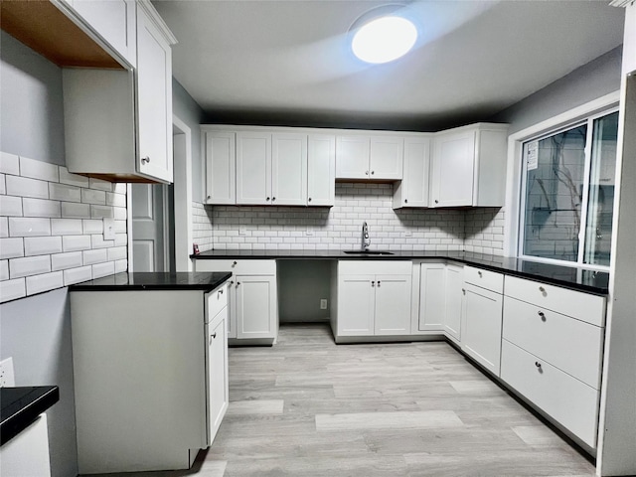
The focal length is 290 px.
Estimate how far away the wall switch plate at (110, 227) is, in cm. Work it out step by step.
Edge pixels: (108, 217), (109, 240)
Physical span ≈ 12.6 cm
Span in the image = sqrt((109 - 108)^2 + (240 - 217)^2) = 23 px
Depth = focal length * physical span / span in the image = 290 * 12.6 / 23 = 158.9 cm
